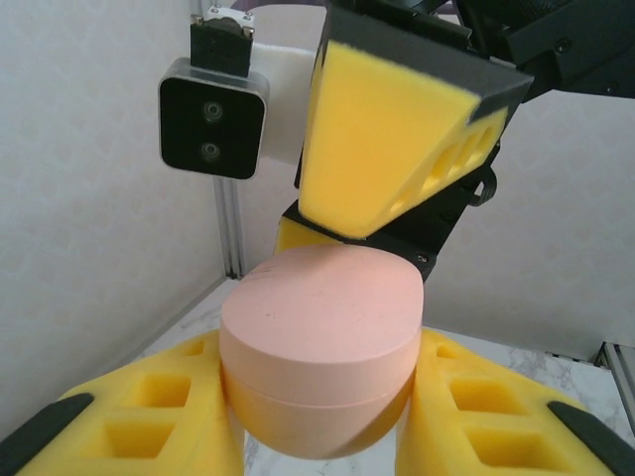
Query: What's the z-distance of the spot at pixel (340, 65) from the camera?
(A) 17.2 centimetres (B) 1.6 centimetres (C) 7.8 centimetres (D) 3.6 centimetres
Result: C
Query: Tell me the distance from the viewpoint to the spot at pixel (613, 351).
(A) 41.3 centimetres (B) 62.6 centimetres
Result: B
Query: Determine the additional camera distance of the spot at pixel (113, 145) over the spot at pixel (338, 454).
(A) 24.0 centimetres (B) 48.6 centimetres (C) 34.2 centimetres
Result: B
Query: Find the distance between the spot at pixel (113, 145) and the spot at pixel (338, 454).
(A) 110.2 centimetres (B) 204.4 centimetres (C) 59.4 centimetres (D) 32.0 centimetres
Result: C
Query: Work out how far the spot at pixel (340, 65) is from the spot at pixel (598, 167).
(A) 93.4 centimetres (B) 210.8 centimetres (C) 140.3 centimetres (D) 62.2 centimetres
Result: D
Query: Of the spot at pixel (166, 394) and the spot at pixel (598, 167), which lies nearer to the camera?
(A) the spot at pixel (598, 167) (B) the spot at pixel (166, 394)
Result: B
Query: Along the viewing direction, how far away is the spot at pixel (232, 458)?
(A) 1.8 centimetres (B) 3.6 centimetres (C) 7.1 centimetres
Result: C
